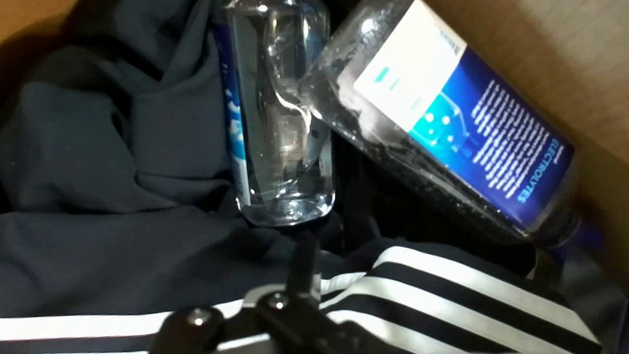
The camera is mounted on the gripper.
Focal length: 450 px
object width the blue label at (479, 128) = 4.7 centimetres
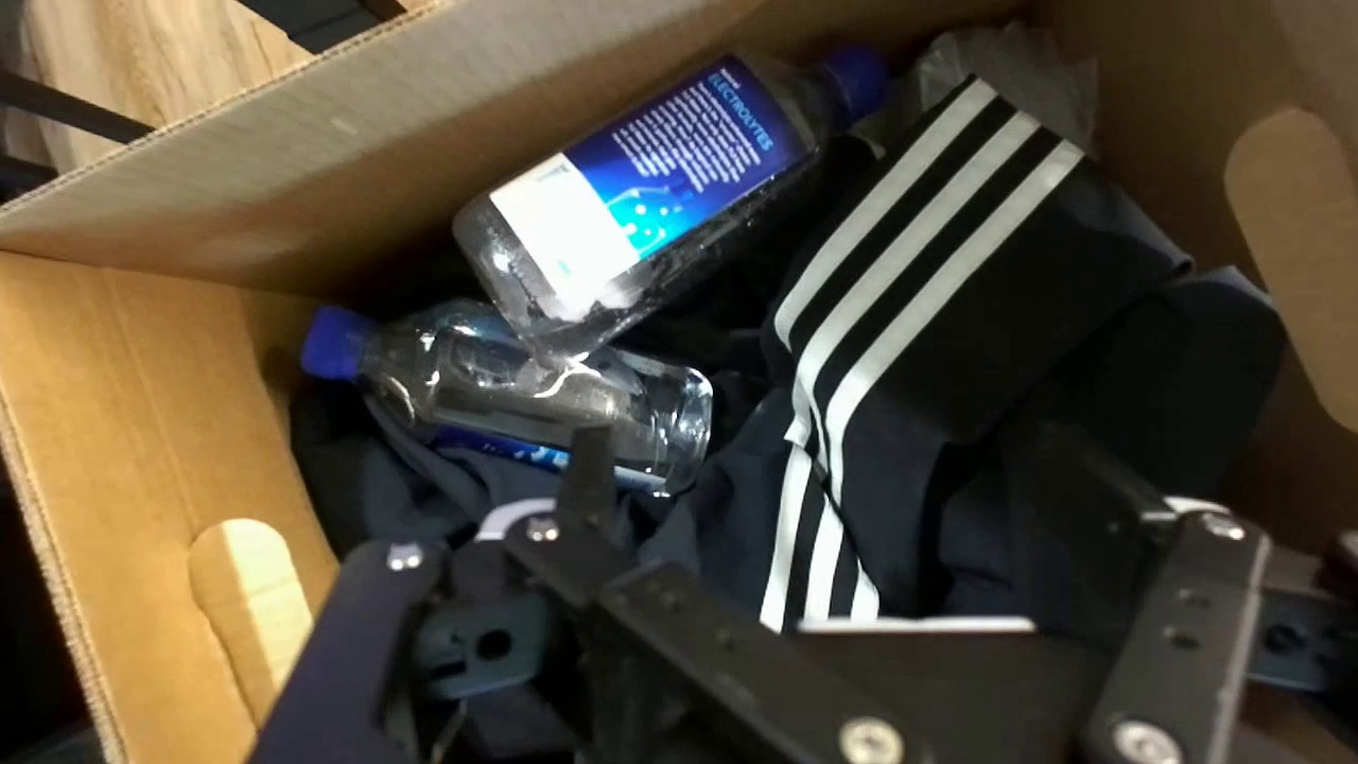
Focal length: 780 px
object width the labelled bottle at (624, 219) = 6.3 centimetres
